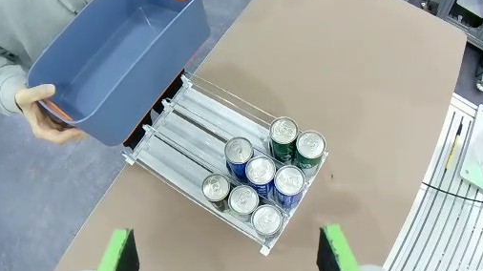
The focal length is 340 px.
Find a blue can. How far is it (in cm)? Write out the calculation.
Pixel: (260, 167)
Edge pixels: (246, 174), (273, 178)
Size in pixels = √((273 − 246)² + (178 − 174)²) = 27 px
True size ≈ 4.5 cm
Depth = focal length × true size ÷ size in pixels = 340 × 4.5 ÷ 27 = 56.7 cm
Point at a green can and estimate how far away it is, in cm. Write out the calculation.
Pixel: (310, 142)
Edge pixels: (296, 147), (321, 157)
Size in pixels = √((321 − 296)² + (157 − 147)²) = 27 px
True size ≈ 4.7 cm
Depth = focal length × true size ÷ size in pixels = 340 × 4.7 ÷ 27 = 59.2 cm
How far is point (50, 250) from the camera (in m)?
1.59
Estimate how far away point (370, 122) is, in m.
0.73
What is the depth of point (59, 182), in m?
1.75
